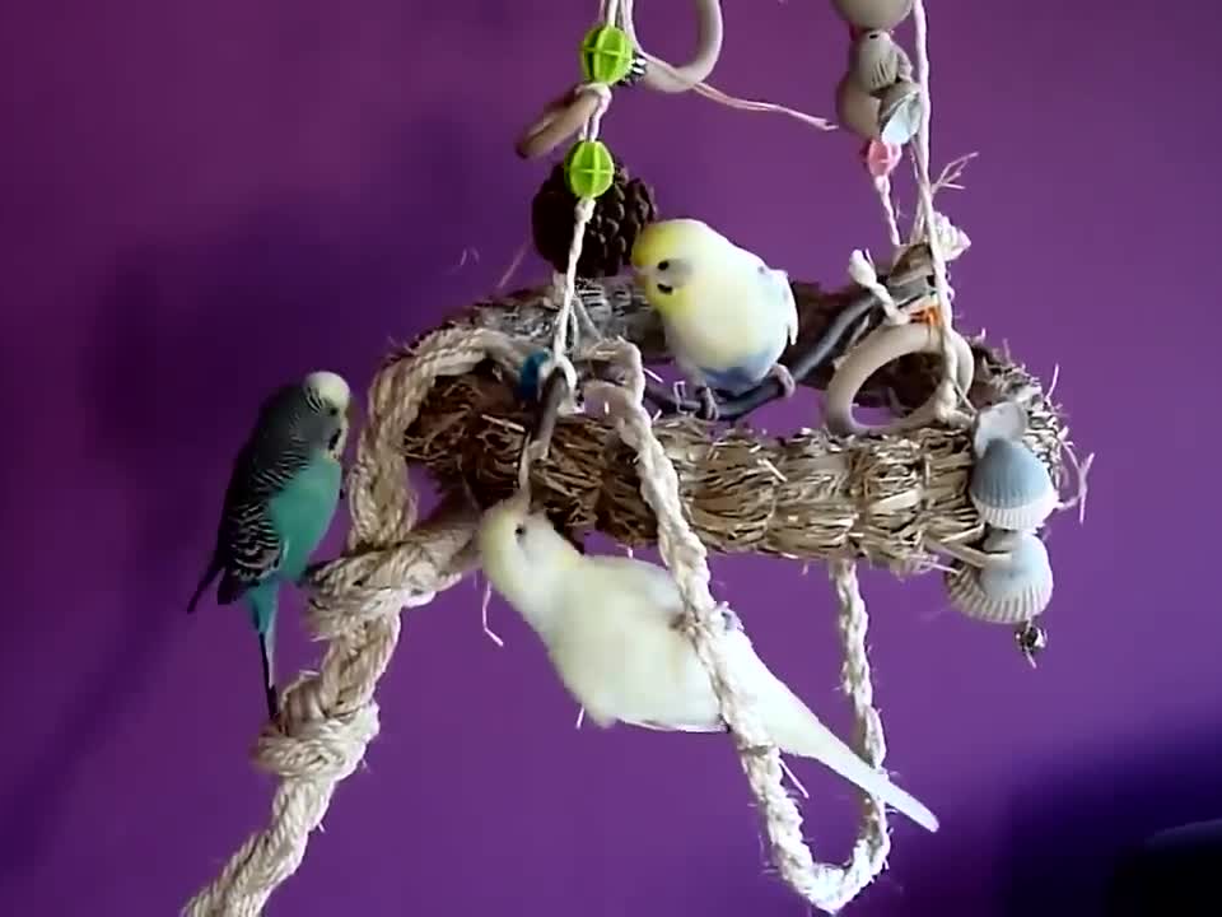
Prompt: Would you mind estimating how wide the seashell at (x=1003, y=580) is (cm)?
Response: 4 cm

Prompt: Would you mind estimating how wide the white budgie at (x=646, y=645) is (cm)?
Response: 6 cm

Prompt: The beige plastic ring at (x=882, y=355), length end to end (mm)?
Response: 59 mm

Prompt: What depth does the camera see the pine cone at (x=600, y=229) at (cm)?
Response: 97 cm

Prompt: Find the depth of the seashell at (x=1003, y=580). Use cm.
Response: 88 cm

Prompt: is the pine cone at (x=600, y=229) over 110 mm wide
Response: Nope

